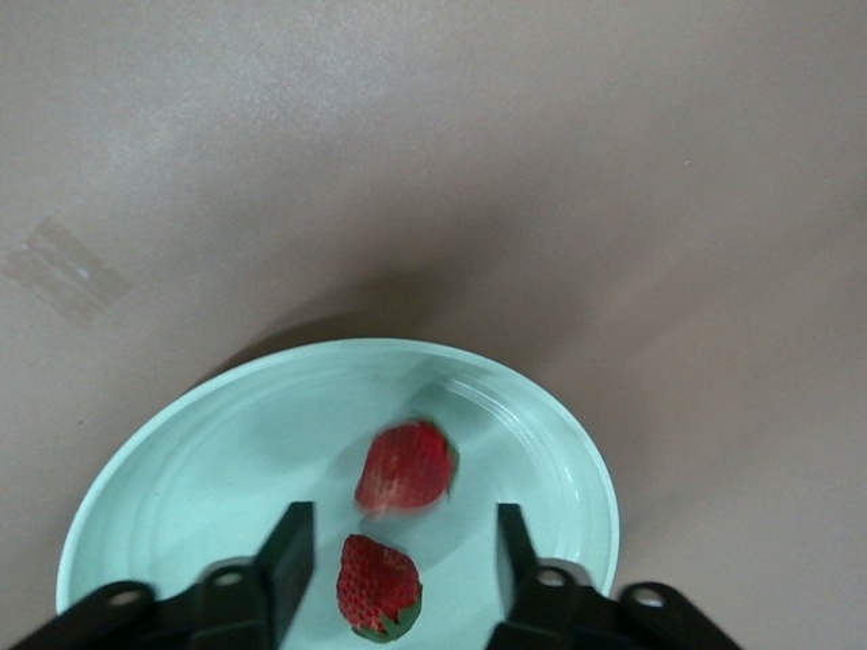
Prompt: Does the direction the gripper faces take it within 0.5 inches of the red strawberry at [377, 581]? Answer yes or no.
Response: No.

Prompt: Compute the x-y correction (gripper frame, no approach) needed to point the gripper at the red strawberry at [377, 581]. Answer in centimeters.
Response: Move 1.2 centimeters to the left and 3.1 centimeters down.

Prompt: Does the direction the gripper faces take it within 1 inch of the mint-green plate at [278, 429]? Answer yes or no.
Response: No.

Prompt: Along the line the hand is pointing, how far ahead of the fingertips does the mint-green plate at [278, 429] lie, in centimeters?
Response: 2.2 centimeters in the pointing direction.

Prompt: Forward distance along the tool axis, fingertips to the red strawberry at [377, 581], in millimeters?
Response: 23 millimeters along the approach axis.

